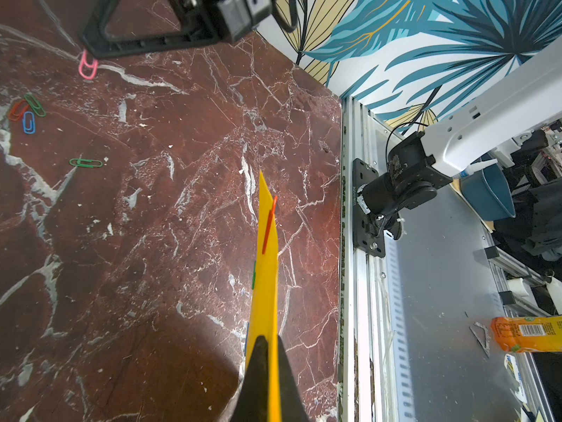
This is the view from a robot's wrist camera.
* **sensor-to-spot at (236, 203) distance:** 327 mm
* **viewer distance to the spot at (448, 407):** 393 mm
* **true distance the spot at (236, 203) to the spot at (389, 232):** 331 mm
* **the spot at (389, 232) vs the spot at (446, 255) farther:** the spot at (446, 255)
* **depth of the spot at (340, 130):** 555 mm
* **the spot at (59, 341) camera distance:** 184 mm
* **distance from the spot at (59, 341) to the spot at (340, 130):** 561 mm
